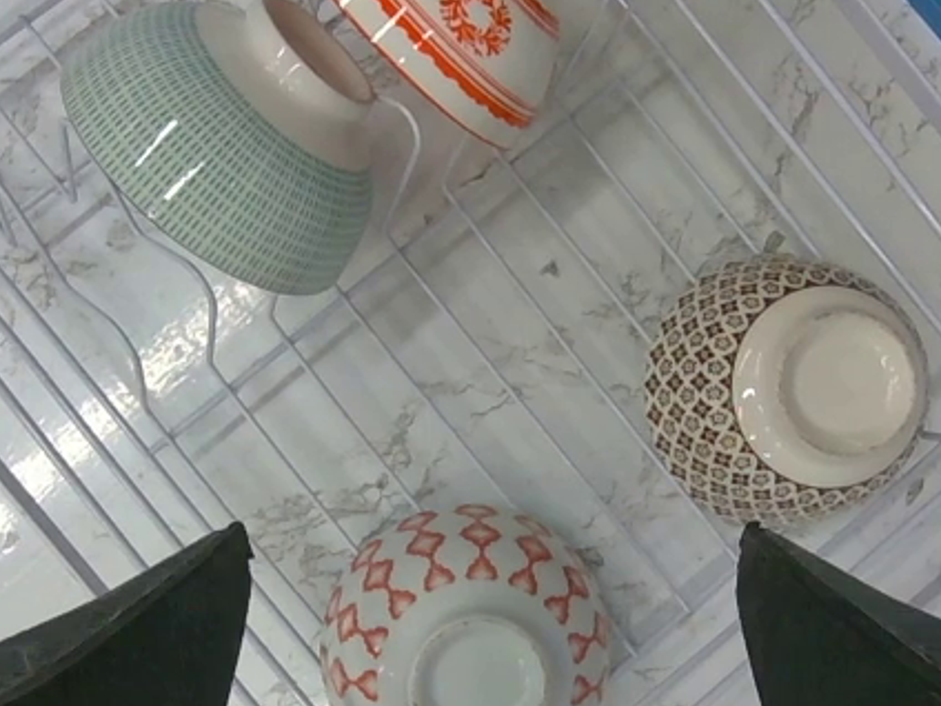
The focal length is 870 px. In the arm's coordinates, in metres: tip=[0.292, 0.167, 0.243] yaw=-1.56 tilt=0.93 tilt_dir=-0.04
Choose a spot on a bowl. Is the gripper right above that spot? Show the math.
Bowl: pixel (464, 649)
Spot straight below the gripper: (464, 519)
Offset right in the picture ≈ 0.000 m
Offset up in the picture ≈ -0.043 m
Picture right, in the arm's axes = (cos(yaw), sin(yaw)) = (cos(-1.56), sin(-1.56)) = (0.011, -1.000)
Picture up, in the arm's axes = (-sin(yaw), cos(yaw)) = (1.000, 0.011)
Move = offset right × picture right + offset up × picture up = 0.000 × (0.011, -1.000) + (-0.043) × (1.000, 0.011) = (-0.043, 0.000) m
New position = tip + move = (0.292, 0.167) + (-0.043, 0.000) = (0.249, 0.167) m
Distance to move = √((-0.043)² + 0.000²) = 0.043 m
Lined up (within 0.02 m)? 0.043 ≥ 0.02, so no
